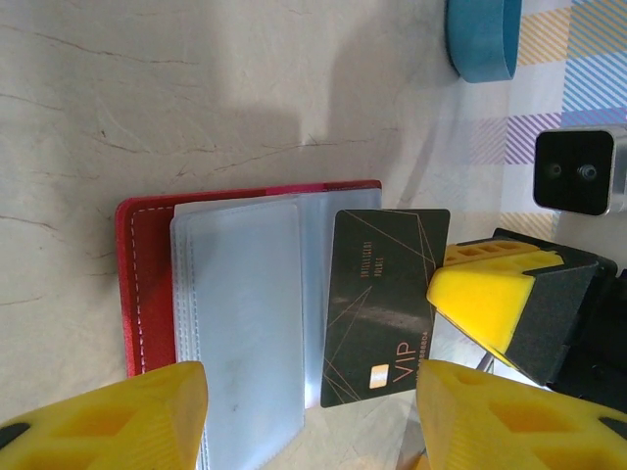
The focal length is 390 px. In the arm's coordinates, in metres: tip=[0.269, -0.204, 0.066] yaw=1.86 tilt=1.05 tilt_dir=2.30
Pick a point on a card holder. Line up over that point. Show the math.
Card holder: at (148, 284)
Going straight down, the gripper lands at: (202, 351)
Offset right in the picture ≈ -0.014 m
Offset up in the picture ≈ 0.022 m
Picture right, in the arm's axes = (cos(yaw), sin(yaw)) = (cos(1.86), sin(1.86)) = (-0.285, 0.958)
Picture up, in the arm's axes = (-sin(yaw), cos(yaw)) = (-0.958, -0.285)
Move = offset right * picture right + offset up * picture up = -0.014 * (-0.285, 0.958) + 0.022 * (-0.958, -0.285) = (-0.017, -0.020) m
New position = tip + move = (0.269, -0.204) + (-0.017, -0.020) = (0.252, -0.224) m
Distance to move = sqrt((-0.017)^2 + (-0.020)^2) = 0.026 m
Already lined up (within 0.02 m)? 0.026 >= 0.02, so no
